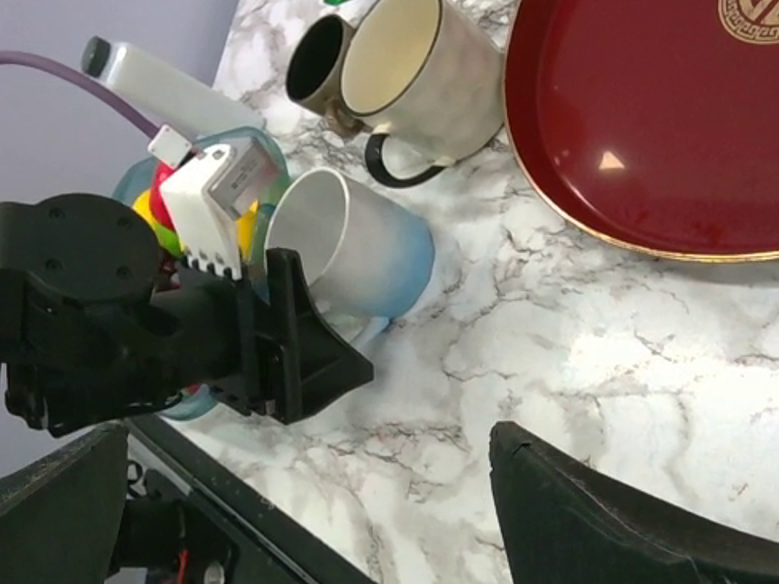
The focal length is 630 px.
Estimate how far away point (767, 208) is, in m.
0.285
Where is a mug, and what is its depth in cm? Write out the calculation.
Pixel: (365, 248)
Opposite edges: (297, 178), (410, 307)
Span in the image = √((410 − 297)² + (307 − 178)²) = 171 px
True span ≈ 11.8 cm
Distance = focal length × true span ÷ span in the image = 630 × 11.8 ÷ 171 = 43.5 cm
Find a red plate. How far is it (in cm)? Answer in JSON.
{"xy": [674, 96], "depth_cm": 33.0}
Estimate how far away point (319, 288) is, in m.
0.405
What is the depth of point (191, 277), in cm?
36.5
